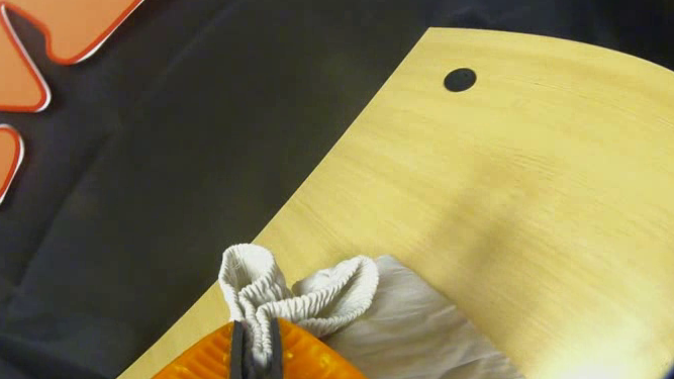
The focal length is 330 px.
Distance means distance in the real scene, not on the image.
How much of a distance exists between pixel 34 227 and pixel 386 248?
0.416 meters

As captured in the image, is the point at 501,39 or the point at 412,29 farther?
the point at 412,29

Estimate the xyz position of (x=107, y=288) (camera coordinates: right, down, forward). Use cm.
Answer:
(-31.3, 16.5, 34.8)

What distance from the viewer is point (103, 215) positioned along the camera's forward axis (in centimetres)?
29.9

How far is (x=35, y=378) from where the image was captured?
295 millimetres

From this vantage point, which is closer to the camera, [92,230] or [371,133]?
[92,230]

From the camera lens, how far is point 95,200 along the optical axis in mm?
284

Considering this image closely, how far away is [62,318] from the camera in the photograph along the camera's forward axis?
1.029ft

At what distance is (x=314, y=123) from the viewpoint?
454 mm

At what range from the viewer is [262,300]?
145 mm

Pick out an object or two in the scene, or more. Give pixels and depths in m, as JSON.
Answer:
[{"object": "bunched waistband", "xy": [295, 307], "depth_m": 0.138}]

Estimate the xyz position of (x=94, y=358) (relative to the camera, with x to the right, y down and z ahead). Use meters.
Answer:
(-0.413, 0.364, 0.385)

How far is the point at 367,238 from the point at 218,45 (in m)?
0.305

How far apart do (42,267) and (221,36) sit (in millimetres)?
393

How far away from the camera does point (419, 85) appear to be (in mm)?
493

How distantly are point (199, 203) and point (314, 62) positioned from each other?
0.261 metres

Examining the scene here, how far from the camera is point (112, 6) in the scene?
0.199 metres

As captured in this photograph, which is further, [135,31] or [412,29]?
[412,29]
